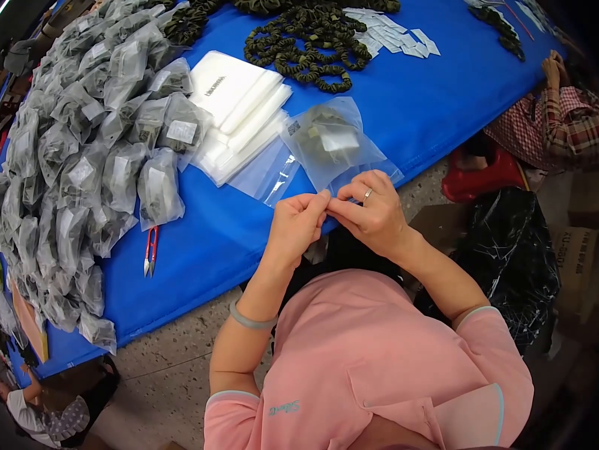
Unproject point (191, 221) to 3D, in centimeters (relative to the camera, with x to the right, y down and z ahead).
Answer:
(-17.6, -0.7, 34.5)

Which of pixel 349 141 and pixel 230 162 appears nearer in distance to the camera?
pixel 349 141

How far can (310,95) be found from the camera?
1.118ft

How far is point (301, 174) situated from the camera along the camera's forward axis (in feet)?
1.144

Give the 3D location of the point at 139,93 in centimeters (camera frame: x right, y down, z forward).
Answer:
(-30.6, -26.4, 31.3)

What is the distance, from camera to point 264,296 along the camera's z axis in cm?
26.9

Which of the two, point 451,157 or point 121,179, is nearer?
point 121,179

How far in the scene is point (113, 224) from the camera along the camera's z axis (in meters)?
0.309

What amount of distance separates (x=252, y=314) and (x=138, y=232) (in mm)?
259

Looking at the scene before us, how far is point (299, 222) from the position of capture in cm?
26.9

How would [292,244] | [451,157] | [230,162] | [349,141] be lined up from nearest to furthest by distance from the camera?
1. [292,244]
2. [349,141]
3. [230,162]
4. [451,157]

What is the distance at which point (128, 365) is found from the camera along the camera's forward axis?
1173mm

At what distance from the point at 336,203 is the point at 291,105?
183 mm

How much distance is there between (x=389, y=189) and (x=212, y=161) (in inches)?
10.52

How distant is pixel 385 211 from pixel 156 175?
0.330 m

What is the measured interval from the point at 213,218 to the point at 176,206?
0.205ft

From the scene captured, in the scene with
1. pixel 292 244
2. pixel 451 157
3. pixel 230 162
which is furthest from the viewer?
pixel 451 157

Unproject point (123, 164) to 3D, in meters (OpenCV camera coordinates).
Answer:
(-0.286, -0.102, 0.286)

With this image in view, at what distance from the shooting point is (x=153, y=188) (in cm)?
30.3

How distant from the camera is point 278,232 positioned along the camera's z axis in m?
0.274

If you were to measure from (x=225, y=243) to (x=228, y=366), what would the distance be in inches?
7.49

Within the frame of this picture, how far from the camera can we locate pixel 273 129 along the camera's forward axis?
337mm

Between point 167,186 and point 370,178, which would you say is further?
point 167,186
